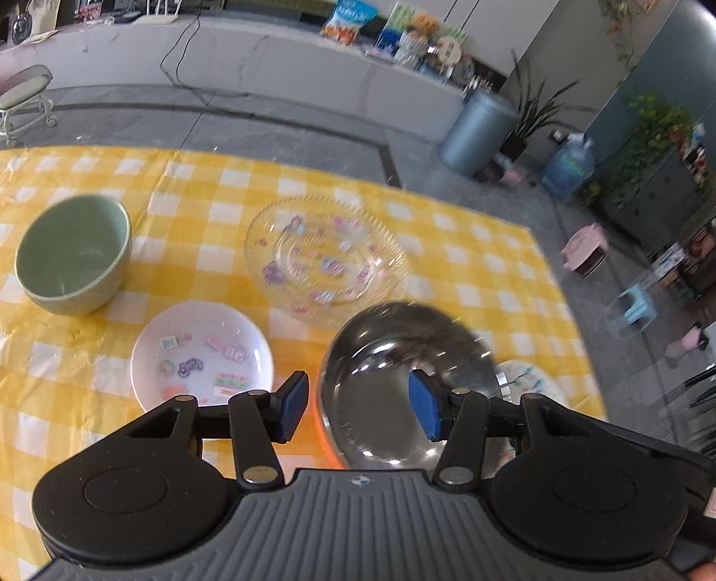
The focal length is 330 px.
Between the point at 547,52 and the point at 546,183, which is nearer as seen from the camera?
the point at 547,52

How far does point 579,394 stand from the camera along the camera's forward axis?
1.088 ft

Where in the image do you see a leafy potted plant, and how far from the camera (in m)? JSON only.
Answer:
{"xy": [532, 116], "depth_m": 1.441}

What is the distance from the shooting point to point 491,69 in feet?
4.494

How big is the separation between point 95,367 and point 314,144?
1.137 m

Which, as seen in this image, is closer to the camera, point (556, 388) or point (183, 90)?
point (556, 388)

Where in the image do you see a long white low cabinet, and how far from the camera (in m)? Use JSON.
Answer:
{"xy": [269, 84], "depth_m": 1.180}

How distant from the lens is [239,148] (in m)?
0.979

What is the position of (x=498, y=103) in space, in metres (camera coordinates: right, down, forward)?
(0.599, -0.836, 1.164)

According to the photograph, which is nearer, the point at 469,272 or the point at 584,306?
the point at 469,272

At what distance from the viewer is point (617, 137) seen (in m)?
1.644

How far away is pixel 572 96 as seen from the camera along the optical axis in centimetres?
145.2

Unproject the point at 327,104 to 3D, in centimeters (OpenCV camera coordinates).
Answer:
(-13.9, -86.3, 129.9)

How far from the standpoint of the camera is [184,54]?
963 millimetres

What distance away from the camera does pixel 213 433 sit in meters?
0.088

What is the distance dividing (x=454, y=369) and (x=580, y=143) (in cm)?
223.1

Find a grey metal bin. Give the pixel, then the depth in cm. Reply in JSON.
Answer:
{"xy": [477, 132], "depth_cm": 127.2}

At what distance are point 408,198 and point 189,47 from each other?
1298 mm

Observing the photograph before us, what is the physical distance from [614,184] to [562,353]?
2.445 metres

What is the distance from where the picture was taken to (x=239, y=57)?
1.048m
